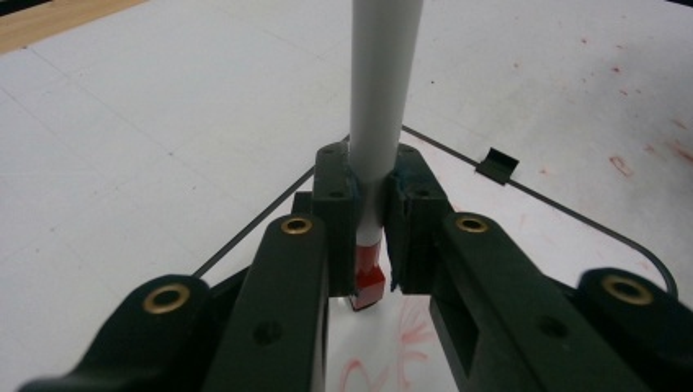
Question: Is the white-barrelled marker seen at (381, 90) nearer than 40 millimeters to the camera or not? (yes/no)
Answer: No.

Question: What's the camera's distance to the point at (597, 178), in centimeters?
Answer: About 18.9 centimeters.

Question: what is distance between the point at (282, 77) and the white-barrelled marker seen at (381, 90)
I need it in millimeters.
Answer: About 170 millimeters.

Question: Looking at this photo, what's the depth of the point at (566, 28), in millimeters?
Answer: About 290 millimeters.

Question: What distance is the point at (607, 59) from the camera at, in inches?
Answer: About 10.4 inches.

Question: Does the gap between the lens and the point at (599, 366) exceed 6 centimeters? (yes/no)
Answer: No.

